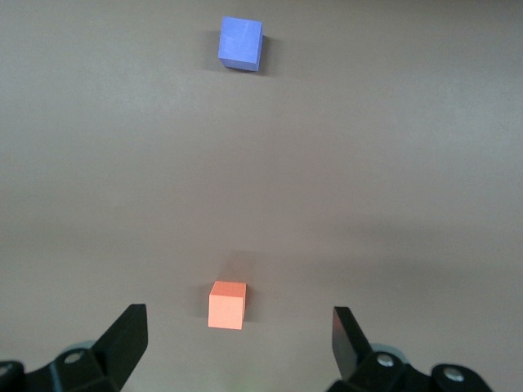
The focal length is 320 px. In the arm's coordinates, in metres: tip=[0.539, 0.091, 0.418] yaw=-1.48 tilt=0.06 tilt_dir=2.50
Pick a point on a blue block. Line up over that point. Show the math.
Blue block: pixel (242, 34)
Spot straight below the gripper: (263, 193)
Gap right in the image ~ -0.027 m
Gap up in the image ~ 0.254 m
Image right, in the arm's axes = (cos(yaw), sin(yaw)) = (cos(-1.48), sin(-1.48)) = (0.091, -0.996)
Image up, in the arm's axes = (-sin(yaw), cos(yaw)) = (0.996, 0.091)
Move = gap right * image right + gap up * image up = -0.027 * (0.091, -0.996) + 0.254 * (0.996, 0.091) = (0.251, 0.050) m
Goal = tip + move = (0.539, 0.091) + (0.251, 0.050) = (0.790, 0.141) m
Distance to move = sqrt(0.251**2 + 0.050**2) = 0.256 m
Lined up already (within 0.02 m)? 0.256 >= 0.02, so no
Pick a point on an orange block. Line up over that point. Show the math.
Orange block: pixel (227, 294)
Spot straight below the gripper: (263, 193)
Gap right in the image ~ -0.066 m
Gap up in the image ~ -0.178 m
Image right, in the arm's axes = (cos(yaw), sin(yaw)) = (cos(-1.48), sin(-1.48)) = (0.091, -0.996)
Image up, in the arm's axes = (-sin(yaw), cos(yaw)) = (0.996, 0.091)
Move = gap right * image right + gap up * image up = -0.066 * (0.091, -0.996) + (-0.178) * (0.996, 0.091) = (-0.183, 0.050) m
Goal = tip + move = (0.539, 0.091) + (-0.183, 0.050) = (0.356, 0.141) m
Distance to move = sqrt((-0.183)**2 + 0.050**2) = 0.190 m
Lined up already (within 0.02 m)? 0.190 >= 0.02, so no
